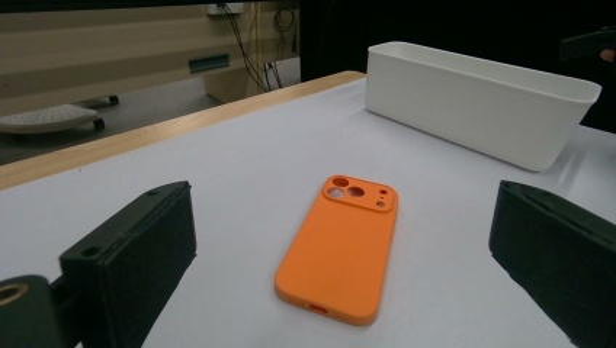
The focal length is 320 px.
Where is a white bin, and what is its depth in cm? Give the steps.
Pixel: (506, 109)
Edge pixels: (366, 84), (572, 128)
Apparent size = √((572 − 366)² + (128 − 84)²) = 211 px
Actual size ≈ 25.6 cm
Distance from the camera = focal length × actual size / apparent size = 320 × 25.6 / 211 = 38.8 cm
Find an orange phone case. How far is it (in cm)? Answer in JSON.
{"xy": [330, 274], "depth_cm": 22.8}
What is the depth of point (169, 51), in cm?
134.9
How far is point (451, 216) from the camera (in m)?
0.304
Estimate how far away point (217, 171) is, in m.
0.350
